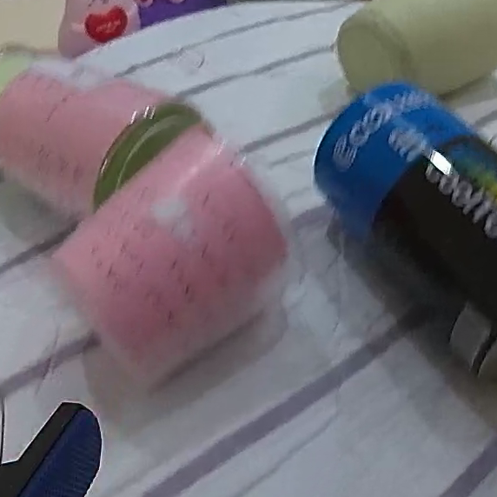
A graduated filter darkens the photo progressively toward its top edge. Which of the green padded roll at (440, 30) or the pink-labelled jar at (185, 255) gets darkened more?

the green padded roll

Starting above the green padded roll, does the gripper need to move right in the image to reach the pink-labelled jar?

no

If someone pokes the right side of the pink-labelled jar from the camera's perspective, does it slide closer or farther with respect to the green padded roll?

farther

Starting a slow upward pan at the bottom of the picture, which would a viewer see before the other: the pink-labelled jar or the green padded roll?

the pink-labelled jar

If the green padded roll gets picked up only if it is not farther from the camera than the pink-labelled jar, does the green padded roll get picked up?

no

